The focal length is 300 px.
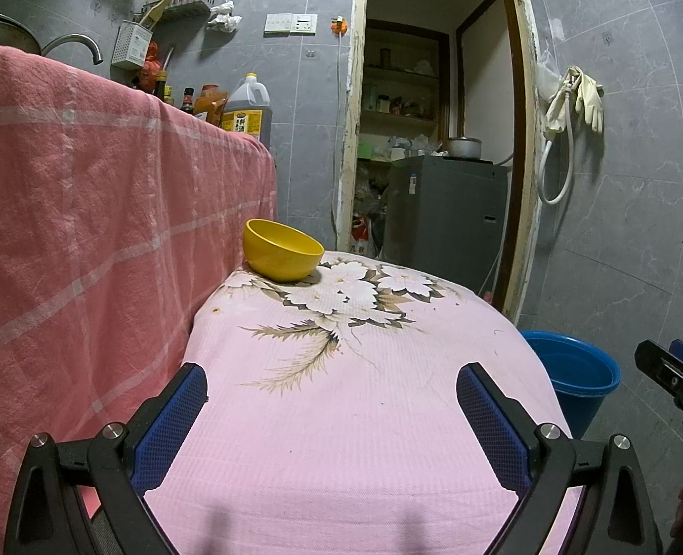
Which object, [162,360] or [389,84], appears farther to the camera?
[389,84]

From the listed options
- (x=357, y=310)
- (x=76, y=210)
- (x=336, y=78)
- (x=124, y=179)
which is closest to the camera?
(x=76, y=210)

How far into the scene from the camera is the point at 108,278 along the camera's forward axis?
177 millimetres

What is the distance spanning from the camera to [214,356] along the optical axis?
272 millimetres

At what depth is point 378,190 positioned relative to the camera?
1830 mm

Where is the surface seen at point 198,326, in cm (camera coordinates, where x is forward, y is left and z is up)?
(32.5, 16.7, -5.7)

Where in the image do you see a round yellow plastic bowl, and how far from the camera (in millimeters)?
(282, 249), 437 millimeters

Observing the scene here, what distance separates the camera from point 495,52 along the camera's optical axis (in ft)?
4.15

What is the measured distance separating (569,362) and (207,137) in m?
0.82

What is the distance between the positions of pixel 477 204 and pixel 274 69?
1079 millimetres

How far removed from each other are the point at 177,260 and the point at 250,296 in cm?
11.3

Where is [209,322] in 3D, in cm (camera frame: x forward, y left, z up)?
(32.1, 15.0, -5.2)

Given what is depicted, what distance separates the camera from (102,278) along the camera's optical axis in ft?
0.55

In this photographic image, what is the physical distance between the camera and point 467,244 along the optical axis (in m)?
1.40

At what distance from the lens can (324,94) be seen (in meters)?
0.84

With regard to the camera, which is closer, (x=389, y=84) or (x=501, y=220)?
(x=501, y=220)

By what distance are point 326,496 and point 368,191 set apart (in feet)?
6.14

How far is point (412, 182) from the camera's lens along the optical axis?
4.544ft
